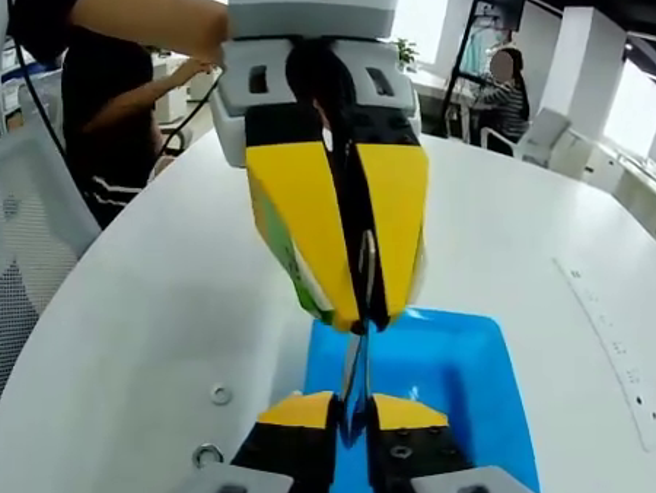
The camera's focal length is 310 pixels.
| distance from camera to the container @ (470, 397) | 7.0 inches |
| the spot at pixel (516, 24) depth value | 43.2 inches |
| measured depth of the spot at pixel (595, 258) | 14.2 inches |
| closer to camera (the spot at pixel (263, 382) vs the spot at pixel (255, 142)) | the spot at pixel (255, 142) |
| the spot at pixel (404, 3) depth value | 118.2 inches |
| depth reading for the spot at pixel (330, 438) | 3.1 inches |
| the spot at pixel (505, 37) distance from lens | 51.8 inches |
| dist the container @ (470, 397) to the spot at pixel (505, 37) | 80.0 inches |
